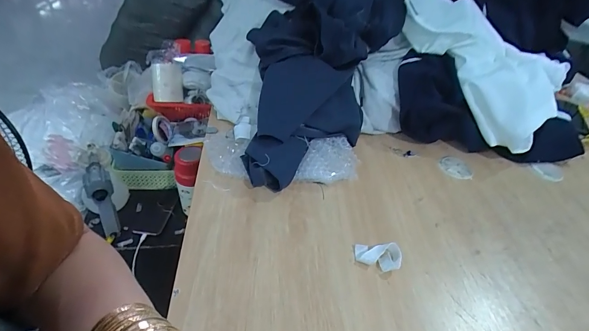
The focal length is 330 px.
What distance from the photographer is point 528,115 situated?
60.5 cm

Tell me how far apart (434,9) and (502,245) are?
1.652 feet

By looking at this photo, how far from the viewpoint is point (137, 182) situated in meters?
0.970

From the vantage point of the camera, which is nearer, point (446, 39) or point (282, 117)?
point (446, 39)

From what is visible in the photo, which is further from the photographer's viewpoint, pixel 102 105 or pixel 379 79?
pixel 102 105

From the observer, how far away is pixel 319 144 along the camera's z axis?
58.6 centimetres

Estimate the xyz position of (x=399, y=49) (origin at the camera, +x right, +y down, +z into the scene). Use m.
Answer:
(0.241, -0.265, 0.746)

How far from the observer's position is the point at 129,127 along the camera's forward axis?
97.1 cm

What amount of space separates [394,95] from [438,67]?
104mm

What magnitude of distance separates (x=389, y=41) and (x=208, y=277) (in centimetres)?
61.0

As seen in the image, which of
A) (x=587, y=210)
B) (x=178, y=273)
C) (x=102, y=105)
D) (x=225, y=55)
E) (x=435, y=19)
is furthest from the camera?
(x=102, y=105)

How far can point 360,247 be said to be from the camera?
1.551 ft

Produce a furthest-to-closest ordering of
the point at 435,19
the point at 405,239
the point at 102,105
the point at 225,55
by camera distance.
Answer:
the point at 102,105 → the point at 225,55 → the point at 435,19 → the point at 405,239

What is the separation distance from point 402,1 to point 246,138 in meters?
0.455

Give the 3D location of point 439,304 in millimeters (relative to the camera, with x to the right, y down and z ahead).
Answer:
(192, 184, 430)

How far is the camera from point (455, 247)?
0.501 metres

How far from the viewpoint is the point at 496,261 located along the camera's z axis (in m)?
0.489

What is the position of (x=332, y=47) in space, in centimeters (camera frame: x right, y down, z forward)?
(8.0, -24.7, 68.4)

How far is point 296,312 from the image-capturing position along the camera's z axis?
0.394 metres

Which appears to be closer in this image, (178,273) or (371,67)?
(178,273)

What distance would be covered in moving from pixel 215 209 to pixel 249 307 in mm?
171

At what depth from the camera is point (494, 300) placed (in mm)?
442

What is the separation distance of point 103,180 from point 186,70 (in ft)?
1.734
